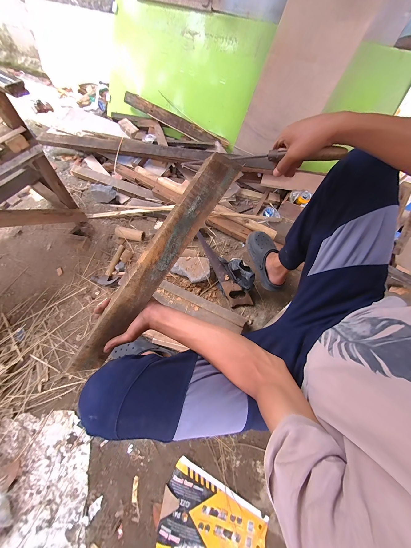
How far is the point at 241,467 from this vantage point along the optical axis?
0.660 metres

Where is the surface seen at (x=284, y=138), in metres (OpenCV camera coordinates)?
(0.147, -0.252, 0.379)

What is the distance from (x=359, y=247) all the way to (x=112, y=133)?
1.571m

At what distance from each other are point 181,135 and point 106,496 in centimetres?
163.2

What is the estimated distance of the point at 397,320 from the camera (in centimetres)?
29.4

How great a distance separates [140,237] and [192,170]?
1.711 feet

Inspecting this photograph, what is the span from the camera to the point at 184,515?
60.6 cm

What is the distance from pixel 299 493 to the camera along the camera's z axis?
0.192 m

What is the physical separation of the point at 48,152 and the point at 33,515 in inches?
67.76

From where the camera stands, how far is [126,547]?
59.0 cm

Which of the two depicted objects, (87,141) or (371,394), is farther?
(87,141)

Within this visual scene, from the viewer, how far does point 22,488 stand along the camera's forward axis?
62.4 centimetres

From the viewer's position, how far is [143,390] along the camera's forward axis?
0.295 meters

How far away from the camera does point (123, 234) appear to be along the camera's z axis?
3.259 feet

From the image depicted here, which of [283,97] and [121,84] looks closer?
[283,97]

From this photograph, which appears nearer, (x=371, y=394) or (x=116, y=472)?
(x=371, y=394)

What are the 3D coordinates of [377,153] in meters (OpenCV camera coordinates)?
(0.287, -0.201, 0.340)

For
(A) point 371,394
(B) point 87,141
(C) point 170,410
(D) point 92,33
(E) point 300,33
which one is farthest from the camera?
(D) point 92,33

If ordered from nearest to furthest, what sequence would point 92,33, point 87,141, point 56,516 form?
point 56,516 → point 87,141 → point 92,33

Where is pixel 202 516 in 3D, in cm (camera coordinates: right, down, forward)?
(-0.8, 72.8, 61.1)

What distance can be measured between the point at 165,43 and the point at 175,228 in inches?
54.33

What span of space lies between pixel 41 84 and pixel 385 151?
8.031 feet

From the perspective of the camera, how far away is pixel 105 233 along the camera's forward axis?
1.031m
